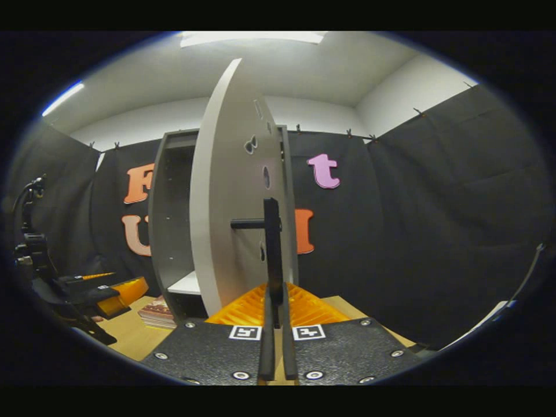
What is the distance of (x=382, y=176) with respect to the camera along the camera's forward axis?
1.156 m

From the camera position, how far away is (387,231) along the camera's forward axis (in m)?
1.085

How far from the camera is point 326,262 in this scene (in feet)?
3.417

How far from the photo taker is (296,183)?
1120 millimetres

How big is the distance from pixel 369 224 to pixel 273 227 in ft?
3.822

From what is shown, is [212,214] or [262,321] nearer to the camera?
[262,321]

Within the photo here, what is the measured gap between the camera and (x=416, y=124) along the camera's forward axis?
82.2 centimetres

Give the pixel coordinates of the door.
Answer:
(227, 191)

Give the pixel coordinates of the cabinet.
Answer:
(169,220)

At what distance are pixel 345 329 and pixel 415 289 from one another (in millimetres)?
1192

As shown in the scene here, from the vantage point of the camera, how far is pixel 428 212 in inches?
31.35

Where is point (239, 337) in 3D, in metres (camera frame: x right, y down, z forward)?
(-0.017, 0.064, 0.060)

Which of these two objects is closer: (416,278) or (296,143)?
(416,278)

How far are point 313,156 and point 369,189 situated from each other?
1.529 ft

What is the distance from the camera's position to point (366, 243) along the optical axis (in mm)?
1084

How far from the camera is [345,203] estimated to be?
3.678 ft

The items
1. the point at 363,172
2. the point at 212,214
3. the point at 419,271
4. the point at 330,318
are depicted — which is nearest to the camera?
the point at 330,318

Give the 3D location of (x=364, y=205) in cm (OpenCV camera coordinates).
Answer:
(58.0, -2.2, 113.2)

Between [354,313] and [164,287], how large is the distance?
0.848 m
